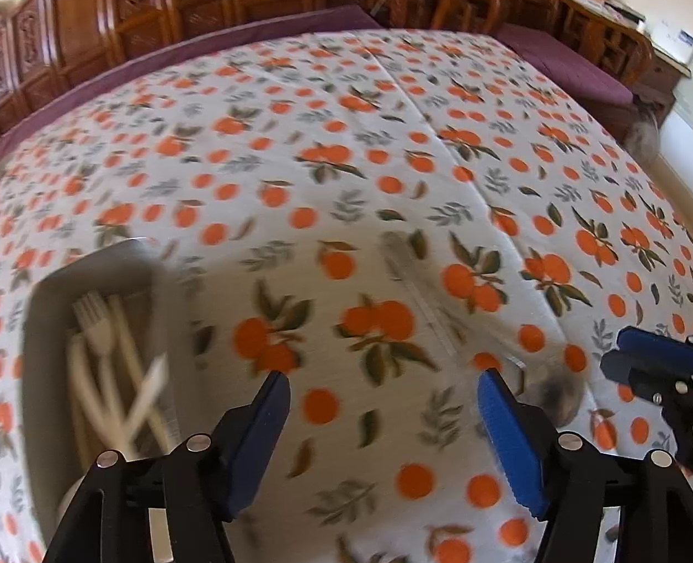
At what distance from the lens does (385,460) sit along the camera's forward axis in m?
0.167

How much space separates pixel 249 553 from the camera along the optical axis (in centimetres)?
13.6

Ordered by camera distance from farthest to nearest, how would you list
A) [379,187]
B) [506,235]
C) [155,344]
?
1. [379,187]
2. [506,235]
3. [155,344]

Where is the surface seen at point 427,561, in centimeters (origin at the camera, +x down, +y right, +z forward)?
(15.2, 3.9, 13.4)

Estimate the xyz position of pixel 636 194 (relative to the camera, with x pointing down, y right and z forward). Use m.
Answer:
(-0.109, 0.342, 0.285)

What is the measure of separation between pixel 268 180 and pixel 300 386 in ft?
0.568

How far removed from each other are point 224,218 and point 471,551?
0.284 metres

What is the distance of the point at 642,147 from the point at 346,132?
1.673 m

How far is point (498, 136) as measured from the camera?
1.038ft

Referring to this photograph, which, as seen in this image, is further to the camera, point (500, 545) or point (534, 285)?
point (534, 285)

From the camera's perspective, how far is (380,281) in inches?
8.83

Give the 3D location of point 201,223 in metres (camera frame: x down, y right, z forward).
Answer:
(-0.046, -0.117, 0.253)

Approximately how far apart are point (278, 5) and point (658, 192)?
116.7 cm

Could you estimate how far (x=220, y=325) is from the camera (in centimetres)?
20.9

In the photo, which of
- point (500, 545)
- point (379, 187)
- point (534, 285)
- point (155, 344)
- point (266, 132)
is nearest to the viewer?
point (500, 545)

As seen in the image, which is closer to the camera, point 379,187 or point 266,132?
point 379,187

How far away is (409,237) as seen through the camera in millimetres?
243

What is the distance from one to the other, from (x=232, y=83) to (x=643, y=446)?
1.898 ft

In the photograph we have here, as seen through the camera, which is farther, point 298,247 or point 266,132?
point 266,132

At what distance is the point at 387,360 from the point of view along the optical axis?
0.197m

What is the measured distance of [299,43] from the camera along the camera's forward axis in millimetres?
451

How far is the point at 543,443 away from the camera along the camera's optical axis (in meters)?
0.071

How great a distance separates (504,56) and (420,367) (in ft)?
1.908
